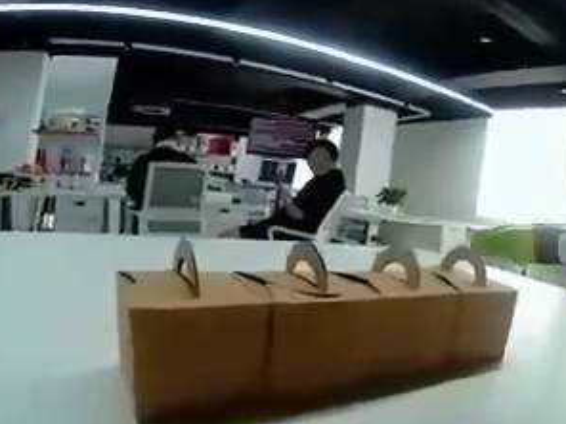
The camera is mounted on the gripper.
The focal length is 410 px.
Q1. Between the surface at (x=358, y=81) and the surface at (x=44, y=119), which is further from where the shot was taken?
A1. The surface at (x=358, y=81)

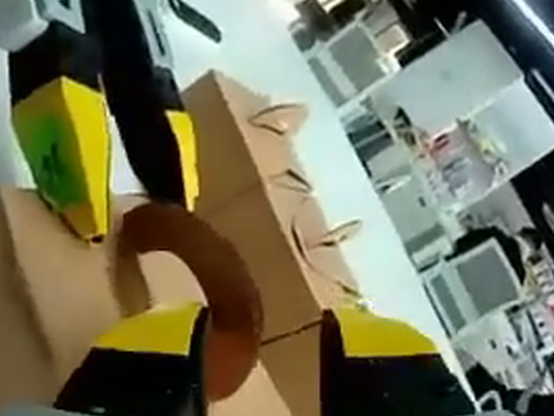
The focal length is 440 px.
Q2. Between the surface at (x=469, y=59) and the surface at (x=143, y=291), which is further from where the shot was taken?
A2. The surface at (x=469, y=59)

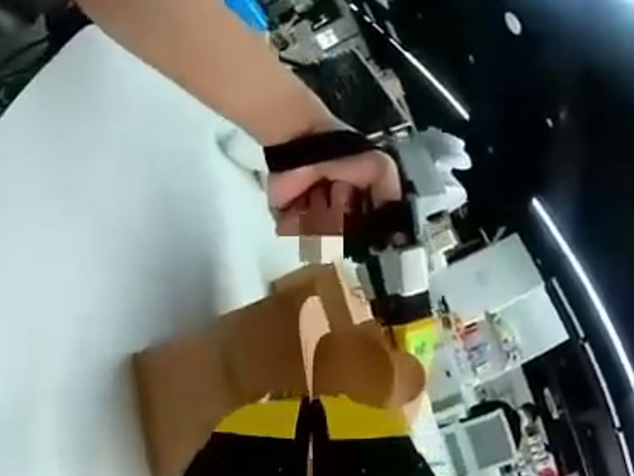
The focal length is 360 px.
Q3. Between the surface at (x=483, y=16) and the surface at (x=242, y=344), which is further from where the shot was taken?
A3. The surface at (x=483, y=16)

